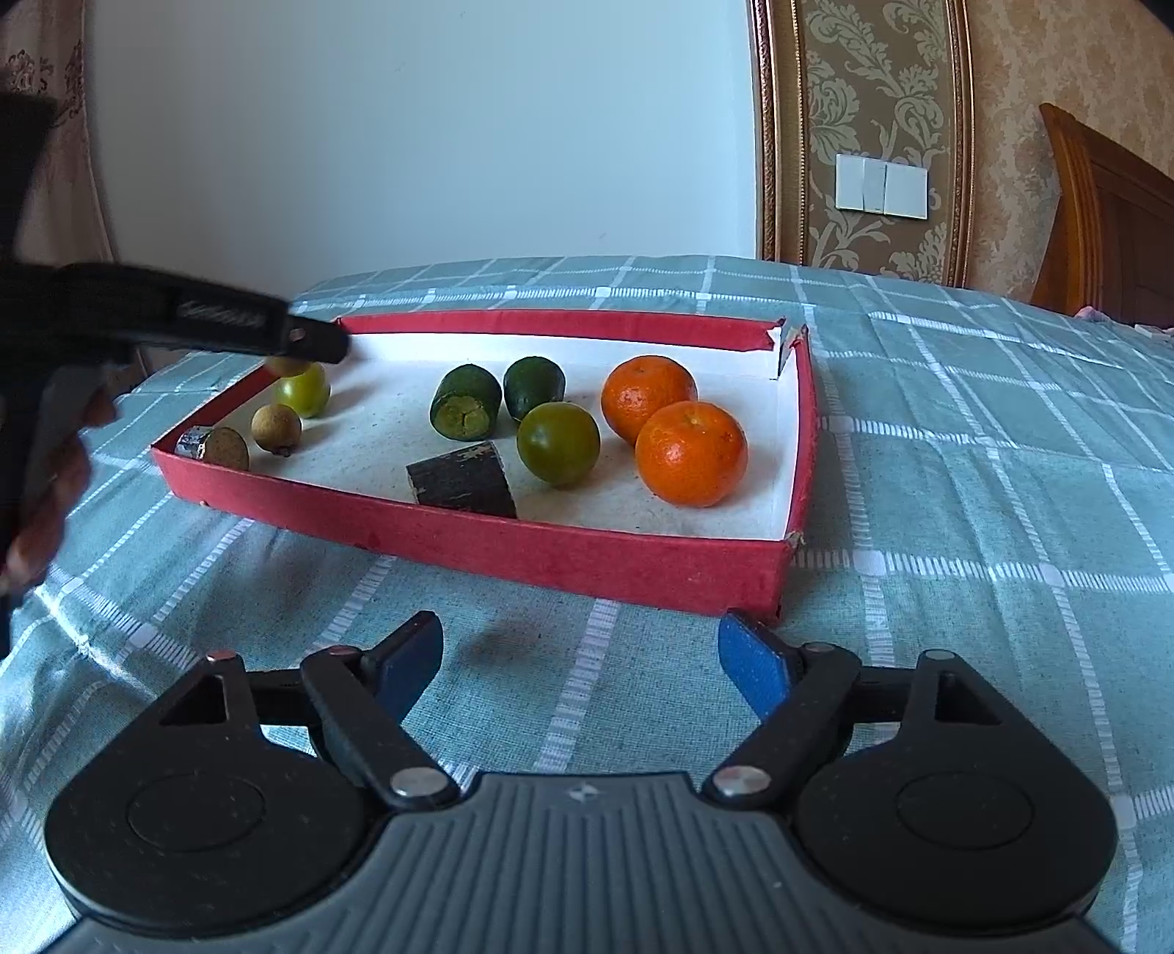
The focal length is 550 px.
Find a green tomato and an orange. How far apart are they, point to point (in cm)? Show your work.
Green tomato: at (556, 435), depth ≈ 22.2 cm
Orange: at (690, 448), depth ≈ 20.2 cm
Difference in the image plane ≈ 5.1 cm
Depth difference = 22.2 - 20.2 = 2.0 cm
Straight-line distance = sqrt(difference in the image plane^2 + depth difference^2) = sqrt(5.1^2 + 2.0^2) = 5.5 cm
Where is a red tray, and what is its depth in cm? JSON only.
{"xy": [601, 538], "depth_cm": 16.0}
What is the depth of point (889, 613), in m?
0.163
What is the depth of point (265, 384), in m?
0.317
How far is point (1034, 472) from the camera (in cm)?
21.7
